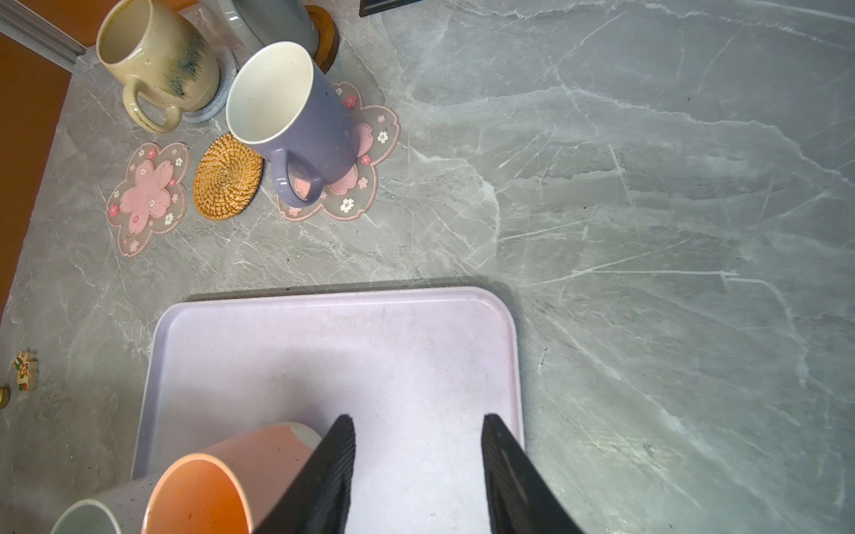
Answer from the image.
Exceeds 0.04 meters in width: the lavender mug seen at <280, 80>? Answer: yep
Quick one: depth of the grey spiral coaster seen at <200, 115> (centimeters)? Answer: Somewhere near 39.7 centimeters.
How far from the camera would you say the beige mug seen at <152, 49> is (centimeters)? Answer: Roughly 31.4 centimeters from the viewpoint.
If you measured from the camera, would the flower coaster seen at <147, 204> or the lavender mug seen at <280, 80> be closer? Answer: The lavender mug, by the look of it.
